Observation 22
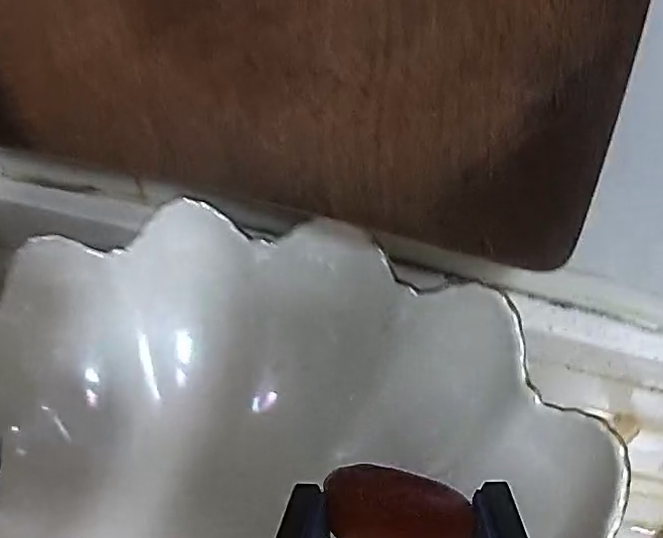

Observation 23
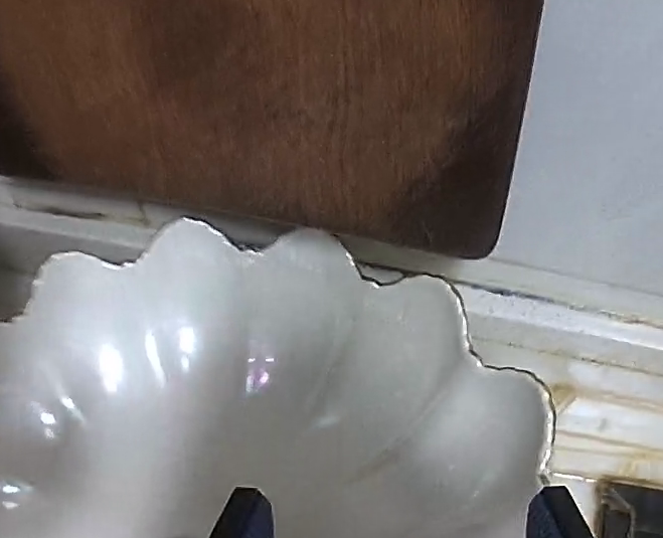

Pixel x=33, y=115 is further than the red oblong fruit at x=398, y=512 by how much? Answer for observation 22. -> 10.4 centimetres.
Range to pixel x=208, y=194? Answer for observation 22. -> 24.9 centimetres.
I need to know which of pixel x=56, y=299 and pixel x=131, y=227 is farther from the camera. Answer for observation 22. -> Pixel x=131, y=227.
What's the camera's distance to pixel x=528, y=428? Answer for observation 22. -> 18.4 centimetres.
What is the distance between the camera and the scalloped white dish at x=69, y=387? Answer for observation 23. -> 27.2 centimetres.
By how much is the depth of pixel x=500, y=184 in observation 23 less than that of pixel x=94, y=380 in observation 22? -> 3.7 centimetres.
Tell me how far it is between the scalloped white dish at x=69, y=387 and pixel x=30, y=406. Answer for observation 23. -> 2.2 centimetres.
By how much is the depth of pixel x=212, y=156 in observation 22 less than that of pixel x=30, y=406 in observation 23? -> 7.1 centimetres.
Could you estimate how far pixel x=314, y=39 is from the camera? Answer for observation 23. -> 18.6 centimetres.
